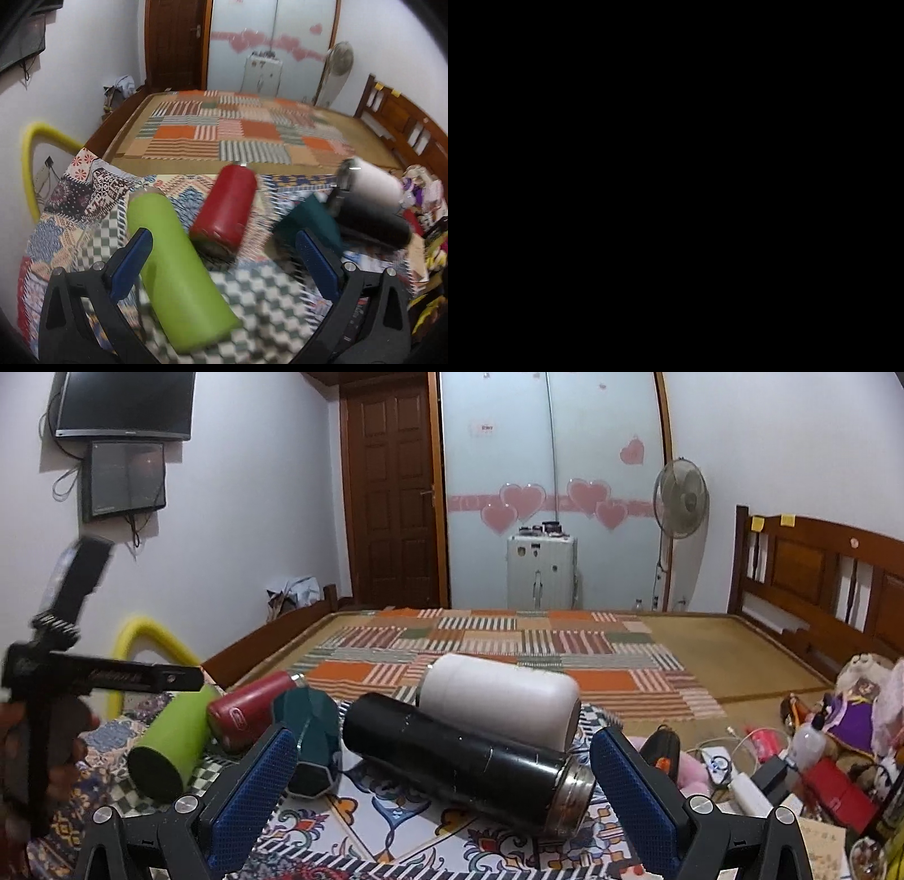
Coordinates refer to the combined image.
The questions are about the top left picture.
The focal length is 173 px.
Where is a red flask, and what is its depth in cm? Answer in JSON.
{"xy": [227, 210], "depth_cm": 17.4}
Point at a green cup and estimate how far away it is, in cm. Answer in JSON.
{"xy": [176, 271], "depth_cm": 12.0}
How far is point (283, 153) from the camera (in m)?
0.660
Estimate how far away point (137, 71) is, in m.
1.908
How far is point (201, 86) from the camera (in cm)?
179.1
